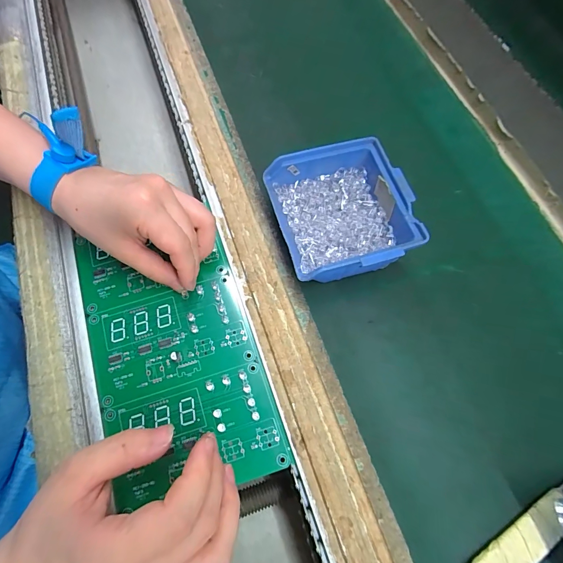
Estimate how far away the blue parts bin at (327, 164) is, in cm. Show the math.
Edge pixels: (324, 145), (368, 272)
Real size ≈ 10.8 cm
Size in pixels = √((368 − 324)² + (272 − 145)²) = 134 px
Focal length ≈ 340 px
Depth = focal length × real size ÷ size in pixels = 340 × 10.8 ÷ 134 = 27.4 cm
